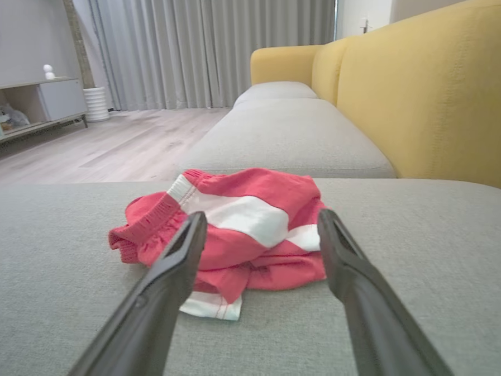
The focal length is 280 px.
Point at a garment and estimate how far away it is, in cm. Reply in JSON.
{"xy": [261, 204], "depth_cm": 23.9}
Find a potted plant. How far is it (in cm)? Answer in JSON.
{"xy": [95, 97], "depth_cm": 297.6}
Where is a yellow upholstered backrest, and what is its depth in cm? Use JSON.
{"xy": [467, 84], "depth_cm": 50.6}
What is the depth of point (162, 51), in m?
3.426
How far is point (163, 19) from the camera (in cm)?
327.4
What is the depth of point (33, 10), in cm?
248.6
